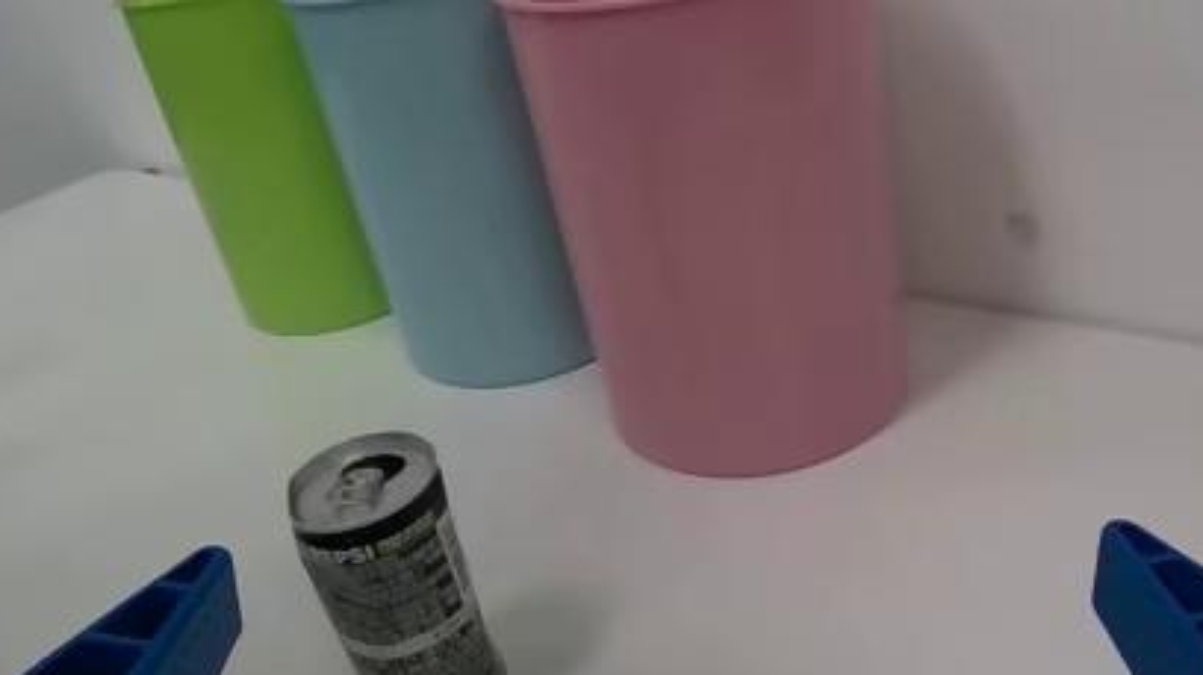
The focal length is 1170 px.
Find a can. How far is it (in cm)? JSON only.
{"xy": [402, 590], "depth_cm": 38.0}
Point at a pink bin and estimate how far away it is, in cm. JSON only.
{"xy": [732, 190], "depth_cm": 46.2}
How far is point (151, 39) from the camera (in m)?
0.663
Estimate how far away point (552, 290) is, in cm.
61.8
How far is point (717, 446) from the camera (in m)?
0.518
